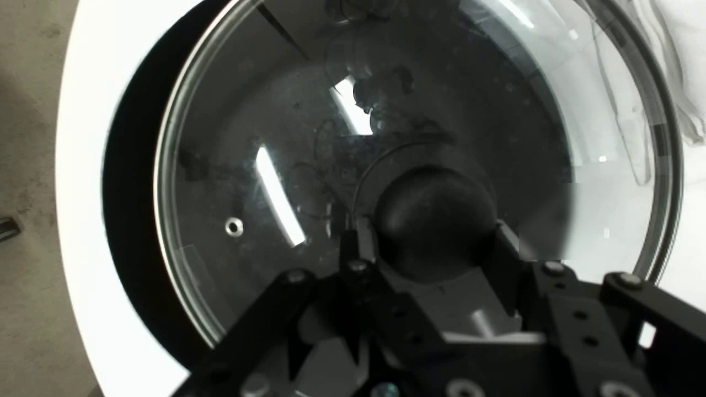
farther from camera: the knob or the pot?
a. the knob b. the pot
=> b.
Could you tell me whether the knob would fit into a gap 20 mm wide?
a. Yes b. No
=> b.
